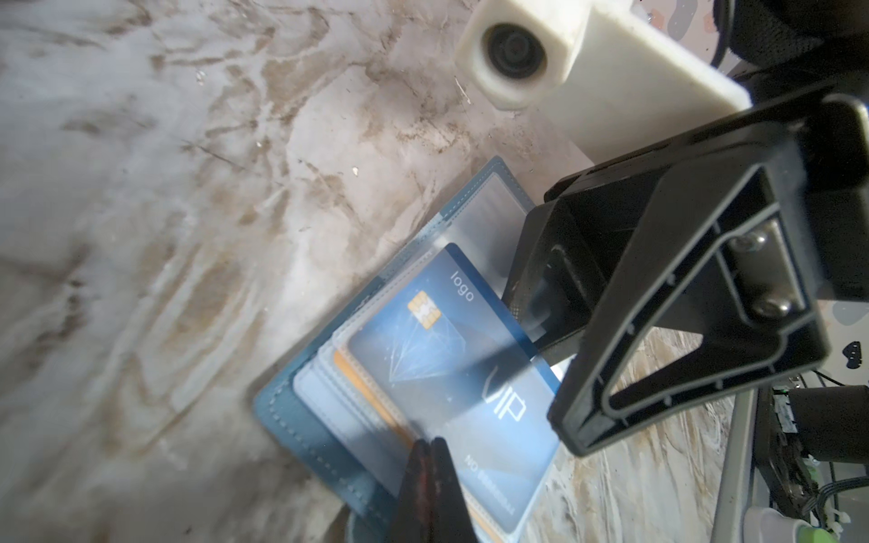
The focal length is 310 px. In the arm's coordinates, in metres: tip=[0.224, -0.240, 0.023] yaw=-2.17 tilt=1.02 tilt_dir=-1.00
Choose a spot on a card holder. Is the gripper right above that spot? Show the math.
Card holder: at (290, 422)
Spot straight below the gripper: (412, 453)
Error right in the image ≈ -0.041 m
Error up in the image ≈ 0.008 m
Image right, in the arm's axes = (cos(yaw), sin(yaw)) = (cos(-2.17), sin(-2.17)) = (-0.564, -0.826)
Image up, in the arm's axes = (-sin(yaw), cos(yaw)) = (0.826, -0.564)
Move = error right × image right + error up × image up = -0.041 × (-0.564, -0.826) + 0.008 × (0.826, -0.564) = (0.030, 0.029) m
Goal = tip + move = (0.224, -0.240) + (0.030, 0.029) = (0.254, -0.211) m
Distance to move = √(0.030² + 0.029²) = 0.042 m
Lined up (within 0.02 m)? 0.042 ≥ 0.02, so no
